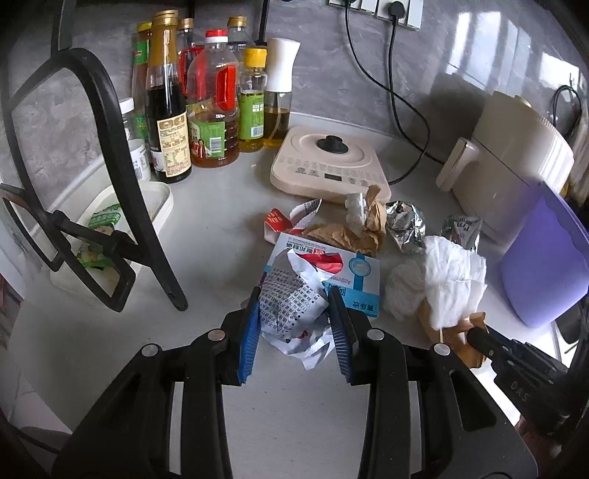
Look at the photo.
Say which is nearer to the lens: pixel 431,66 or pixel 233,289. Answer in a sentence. Of pixel 431,66 and pixel 233,289, nearest the camera position is pixel 233,289.
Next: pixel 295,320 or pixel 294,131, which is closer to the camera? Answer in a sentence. Looking at pixel 295,320 and pixel 294,131, what sits nearer the lens is pixel 295,320.
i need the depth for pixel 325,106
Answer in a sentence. Pixel 325,106 lies at roughly 0.405 m from the camera.
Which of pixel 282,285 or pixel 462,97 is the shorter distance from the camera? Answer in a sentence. Looking at pixel 282,285 and pixel 462,97, the camera sits closer to pixel 282,285.
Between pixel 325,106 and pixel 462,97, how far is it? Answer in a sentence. The segment joining pixel 462,97 and pixel 325,106 has a length of 0.313 m.
